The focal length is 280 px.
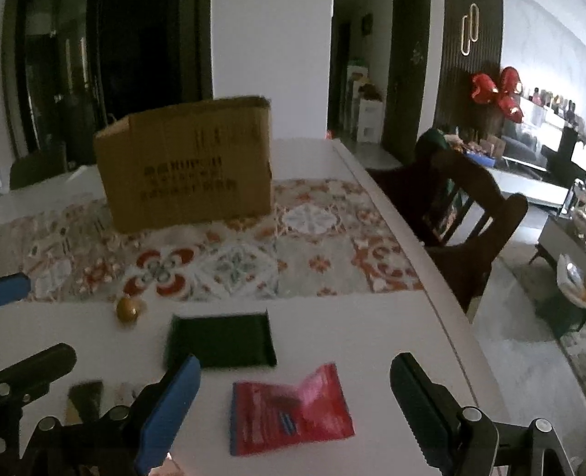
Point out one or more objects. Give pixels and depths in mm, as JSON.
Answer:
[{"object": "dark wooden chair", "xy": [461, 217], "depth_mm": 480}, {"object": "dark green packet", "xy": [220, 338], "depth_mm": 208}, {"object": "patterned runner", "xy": [254, 253], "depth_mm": 318}, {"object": "red packet", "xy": [291, 411], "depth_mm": 149}, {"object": "open cardboard box", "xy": [185, 166], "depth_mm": 325}, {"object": "round gold candy", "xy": [126, 309], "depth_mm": 226}]

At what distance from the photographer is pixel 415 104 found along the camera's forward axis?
2.452 meters

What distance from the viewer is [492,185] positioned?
1.321 ft

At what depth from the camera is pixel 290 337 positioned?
0.223 meters

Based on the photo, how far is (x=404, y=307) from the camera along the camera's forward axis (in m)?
0.251

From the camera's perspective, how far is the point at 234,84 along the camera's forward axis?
4.199ft

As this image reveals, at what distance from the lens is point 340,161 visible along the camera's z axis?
588 mm

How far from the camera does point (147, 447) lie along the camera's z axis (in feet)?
0.185

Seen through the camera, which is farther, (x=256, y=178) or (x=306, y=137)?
(x=306, y=137)

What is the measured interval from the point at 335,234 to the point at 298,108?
124.6 cm

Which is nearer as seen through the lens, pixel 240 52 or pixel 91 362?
pixel 91 362

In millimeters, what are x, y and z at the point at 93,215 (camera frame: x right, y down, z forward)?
(-359, -53, 420)

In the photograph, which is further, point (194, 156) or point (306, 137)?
point (306, 137)

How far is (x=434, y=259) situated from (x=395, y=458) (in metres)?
0.310

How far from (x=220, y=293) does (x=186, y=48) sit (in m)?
1.554

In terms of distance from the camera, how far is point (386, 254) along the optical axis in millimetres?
320

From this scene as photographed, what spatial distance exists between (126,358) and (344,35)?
467.6cm

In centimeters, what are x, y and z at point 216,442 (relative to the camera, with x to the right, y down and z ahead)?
(-5.2, 13.4, 14.7)
